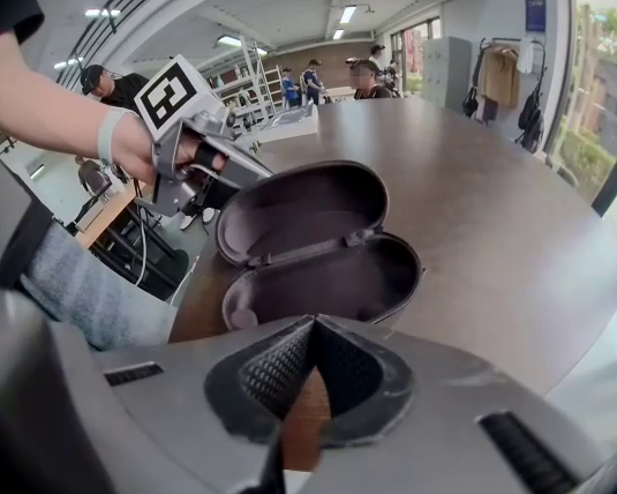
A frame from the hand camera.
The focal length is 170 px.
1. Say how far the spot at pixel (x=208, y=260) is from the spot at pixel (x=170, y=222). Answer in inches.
About 94.8 in
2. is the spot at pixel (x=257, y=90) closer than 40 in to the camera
No
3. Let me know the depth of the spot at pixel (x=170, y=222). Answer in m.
About 1.919 m
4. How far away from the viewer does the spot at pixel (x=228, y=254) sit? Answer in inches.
About 6.4 in
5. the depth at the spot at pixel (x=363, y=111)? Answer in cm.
About 54.9 cm
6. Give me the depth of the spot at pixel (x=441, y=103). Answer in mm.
About 1885 mm
